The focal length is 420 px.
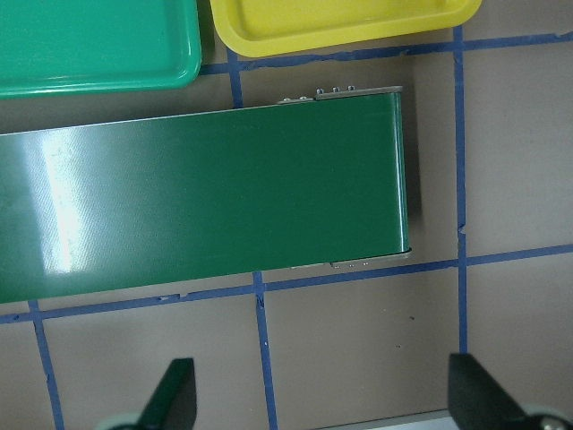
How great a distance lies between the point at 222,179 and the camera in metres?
0.38

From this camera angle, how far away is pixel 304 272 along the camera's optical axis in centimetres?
47.1

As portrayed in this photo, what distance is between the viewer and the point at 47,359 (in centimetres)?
46.7

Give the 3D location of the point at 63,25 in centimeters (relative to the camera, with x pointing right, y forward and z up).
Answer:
(-21.8, 40.1, 18.4)

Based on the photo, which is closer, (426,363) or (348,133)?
(348,133)

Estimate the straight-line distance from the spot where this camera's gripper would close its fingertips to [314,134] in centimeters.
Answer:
25.2

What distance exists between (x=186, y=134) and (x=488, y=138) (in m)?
0.32

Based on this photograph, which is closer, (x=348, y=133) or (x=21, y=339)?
(x=348, y=133)

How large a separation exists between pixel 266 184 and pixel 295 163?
32mm

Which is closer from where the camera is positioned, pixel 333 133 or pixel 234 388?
pixel 333 133

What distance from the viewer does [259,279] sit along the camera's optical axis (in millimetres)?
469

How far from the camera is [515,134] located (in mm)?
461

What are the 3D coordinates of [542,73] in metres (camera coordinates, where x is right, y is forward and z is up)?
(0.275, 0.450, 0.154)

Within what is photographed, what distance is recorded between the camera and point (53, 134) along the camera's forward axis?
1.176 ft

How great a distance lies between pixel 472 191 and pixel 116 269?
1.256 feet

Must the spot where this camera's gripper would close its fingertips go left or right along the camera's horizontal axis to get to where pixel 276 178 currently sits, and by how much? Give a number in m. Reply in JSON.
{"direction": "left", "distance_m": 0.023}

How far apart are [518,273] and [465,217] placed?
10.1cm

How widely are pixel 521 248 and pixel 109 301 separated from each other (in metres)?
0.48

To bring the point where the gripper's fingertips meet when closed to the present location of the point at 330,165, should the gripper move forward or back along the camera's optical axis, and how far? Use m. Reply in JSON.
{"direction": "forward", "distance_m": 0.221}

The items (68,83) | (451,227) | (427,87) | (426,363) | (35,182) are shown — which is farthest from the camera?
(426,363)

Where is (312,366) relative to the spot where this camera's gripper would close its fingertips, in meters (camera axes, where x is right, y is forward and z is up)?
(0.016, 0.336, -0.123)

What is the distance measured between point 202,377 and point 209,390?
18mm

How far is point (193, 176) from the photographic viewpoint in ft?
1.23

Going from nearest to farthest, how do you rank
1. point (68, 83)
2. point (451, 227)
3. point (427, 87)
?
point (68, 83), point (427, 87), point (451, 227)

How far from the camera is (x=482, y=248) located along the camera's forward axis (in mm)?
485

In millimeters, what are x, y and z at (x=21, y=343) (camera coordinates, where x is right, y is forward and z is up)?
(-296, 461, -143)

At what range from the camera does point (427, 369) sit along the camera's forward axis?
51.0cm
